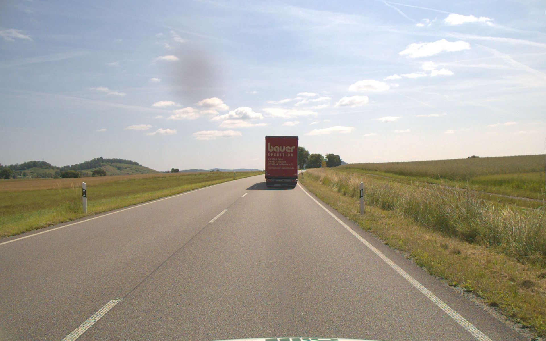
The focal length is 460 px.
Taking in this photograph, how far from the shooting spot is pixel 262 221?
13417mm

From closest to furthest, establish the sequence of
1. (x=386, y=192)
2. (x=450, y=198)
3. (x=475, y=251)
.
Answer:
(x=475, y=251) < (x=450, y=198) < (x=386, y=192)

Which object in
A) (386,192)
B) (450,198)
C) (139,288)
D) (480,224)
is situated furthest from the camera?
(386,192)

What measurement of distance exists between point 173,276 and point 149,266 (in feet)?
2.76

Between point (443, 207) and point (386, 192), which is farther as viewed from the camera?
point (386, 192)

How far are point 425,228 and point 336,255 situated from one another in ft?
13.6

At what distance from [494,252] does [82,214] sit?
12176 mm

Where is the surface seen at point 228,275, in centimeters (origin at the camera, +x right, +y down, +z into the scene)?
(-71, 149, 662)

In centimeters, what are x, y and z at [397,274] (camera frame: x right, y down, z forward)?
(177, 150, 676)

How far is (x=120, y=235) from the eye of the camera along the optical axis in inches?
420

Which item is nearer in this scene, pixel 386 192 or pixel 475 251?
pixel 475 251

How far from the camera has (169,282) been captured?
617 cm

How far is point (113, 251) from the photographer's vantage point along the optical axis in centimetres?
848

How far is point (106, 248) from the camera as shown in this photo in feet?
29.1

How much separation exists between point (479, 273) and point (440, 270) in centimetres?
55

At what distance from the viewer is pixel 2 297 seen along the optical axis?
216 inches

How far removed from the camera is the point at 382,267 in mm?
7193

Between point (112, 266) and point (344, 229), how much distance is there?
6.22 meters

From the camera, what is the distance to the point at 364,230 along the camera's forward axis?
38.4ft

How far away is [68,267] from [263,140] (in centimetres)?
2806

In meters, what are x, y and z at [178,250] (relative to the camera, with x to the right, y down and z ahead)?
(-1.83, 1.47, 8.52)

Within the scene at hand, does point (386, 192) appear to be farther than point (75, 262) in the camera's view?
Yes

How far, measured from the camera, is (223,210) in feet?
55.3
